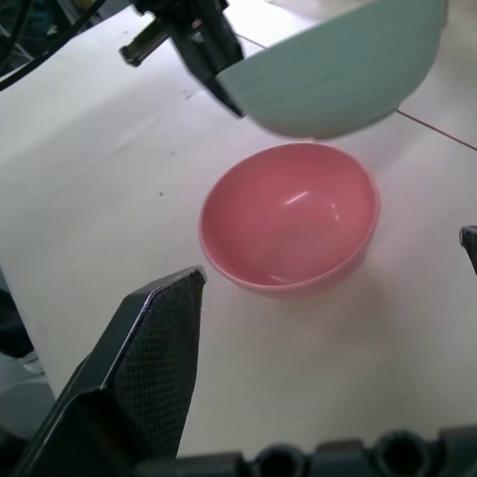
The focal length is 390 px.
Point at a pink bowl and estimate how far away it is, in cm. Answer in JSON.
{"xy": [289, 219], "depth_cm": 33.4}
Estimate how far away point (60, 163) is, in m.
0.42
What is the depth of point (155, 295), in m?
0.08
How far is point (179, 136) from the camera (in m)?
0.43
